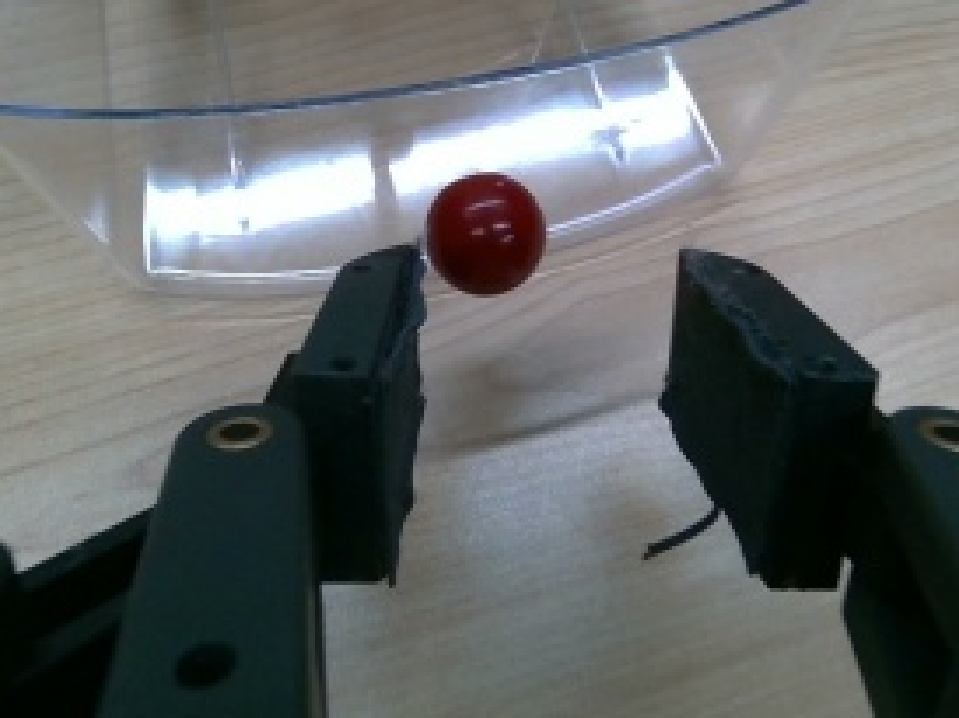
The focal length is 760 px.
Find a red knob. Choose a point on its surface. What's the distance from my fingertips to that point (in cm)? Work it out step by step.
Where the fingertips would meet: pixel (540, 311), depth ~ 11.2 cm
Red knob: pixel (484, 229), depth ~ 10.0 cm
Forward = object depth - fingertip depth = 10.0 - 11.2 = -1.2 cm
Right of the fingertips ~ -0.8 cm
Down from the fingertips ~ -1.1 cm
Total distance = sqrt(forward**2 + right**2 + down**2) = sqrt((-1.2)**2 + (-0.8)**2 + (-1.1)**2) = 1.8 cm
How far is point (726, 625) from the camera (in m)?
0.112
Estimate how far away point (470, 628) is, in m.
0.112
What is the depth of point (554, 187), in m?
0.156
